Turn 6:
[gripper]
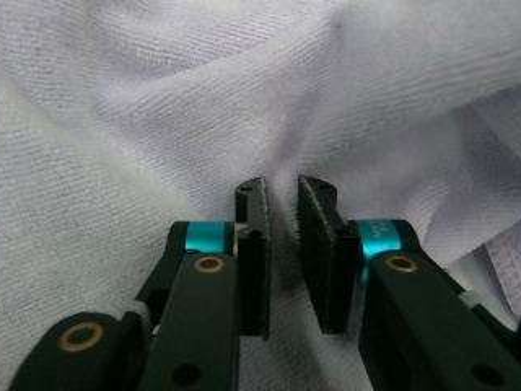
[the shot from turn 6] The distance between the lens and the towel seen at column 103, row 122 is 12.0 cm.
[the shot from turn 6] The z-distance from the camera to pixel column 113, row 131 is 12.0 cm.
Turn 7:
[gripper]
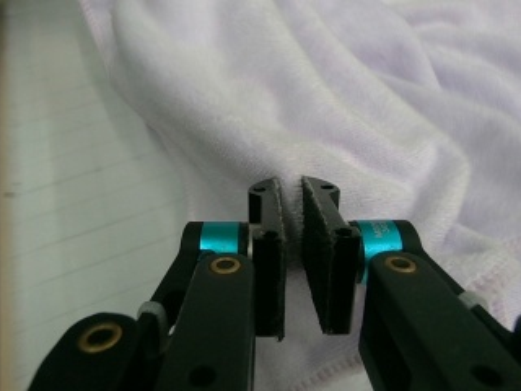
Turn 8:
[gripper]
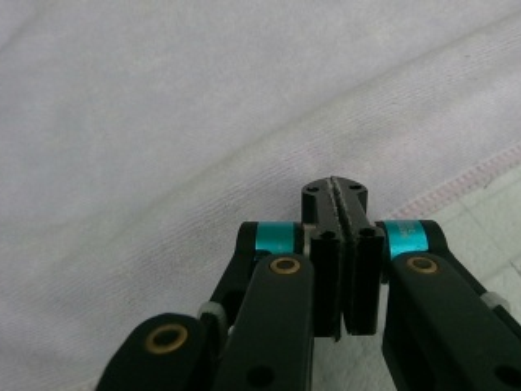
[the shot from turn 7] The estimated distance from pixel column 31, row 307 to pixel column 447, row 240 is 19.0 cm.
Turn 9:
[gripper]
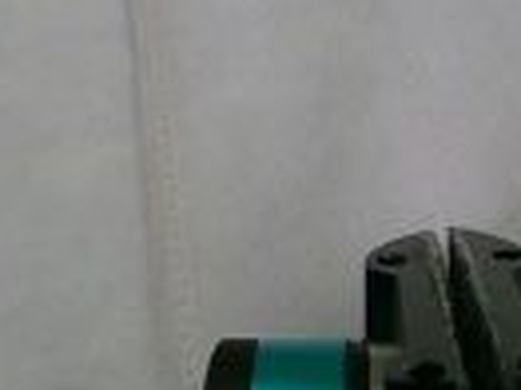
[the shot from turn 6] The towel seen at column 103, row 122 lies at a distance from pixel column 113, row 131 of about 0.4 cm.
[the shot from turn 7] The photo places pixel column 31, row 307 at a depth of 15.9 cm.
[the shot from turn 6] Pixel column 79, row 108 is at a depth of 11.8 cm.
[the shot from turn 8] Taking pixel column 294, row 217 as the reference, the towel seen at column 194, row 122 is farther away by 3.5 cm.
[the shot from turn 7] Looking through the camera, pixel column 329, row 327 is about 8.2 cm away.
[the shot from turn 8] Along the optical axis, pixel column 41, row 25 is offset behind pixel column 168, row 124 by 4.1 cm.
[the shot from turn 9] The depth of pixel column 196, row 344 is 16.3 cm.
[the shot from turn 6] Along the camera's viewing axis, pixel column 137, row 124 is 12.0 cm out.
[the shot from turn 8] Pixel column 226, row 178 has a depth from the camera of 12.6 cm.
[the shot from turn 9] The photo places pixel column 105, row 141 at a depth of 18.1 cm.
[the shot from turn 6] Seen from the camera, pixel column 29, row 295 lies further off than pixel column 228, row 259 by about 2.0 cm.
